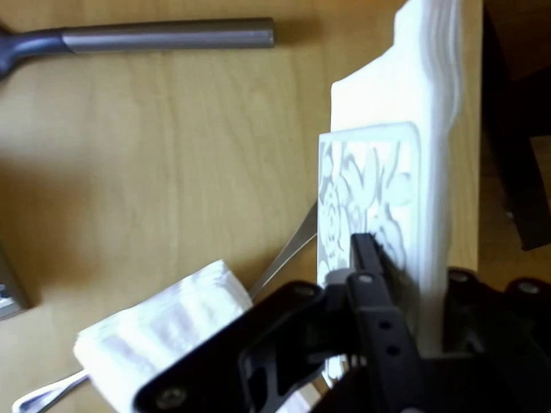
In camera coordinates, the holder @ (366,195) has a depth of 17 cm.
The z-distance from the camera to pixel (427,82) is 12 cm.
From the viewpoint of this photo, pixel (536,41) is 94 cm away.
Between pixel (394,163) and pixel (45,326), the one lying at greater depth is pixel (45,326).
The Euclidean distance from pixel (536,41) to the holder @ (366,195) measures 104 cm.
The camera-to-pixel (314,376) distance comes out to 12 cm.
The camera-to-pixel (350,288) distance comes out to 12 cm.
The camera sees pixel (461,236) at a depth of 33 cm.
